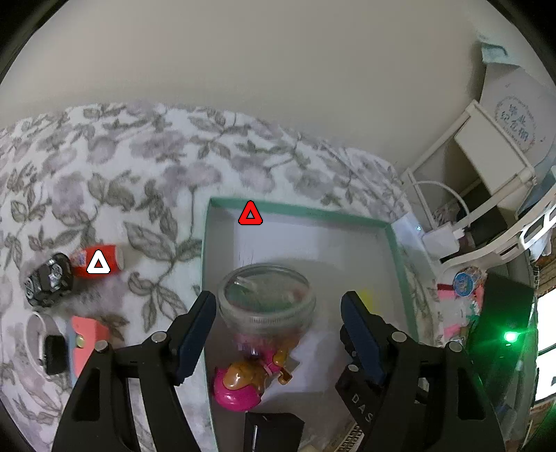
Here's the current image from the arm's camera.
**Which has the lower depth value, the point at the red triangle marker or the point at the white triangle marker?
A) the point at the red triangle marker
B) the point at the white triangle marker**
B

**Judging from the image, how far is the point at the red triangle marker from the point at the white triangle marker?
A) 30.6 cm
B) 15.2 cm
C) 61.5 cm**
B

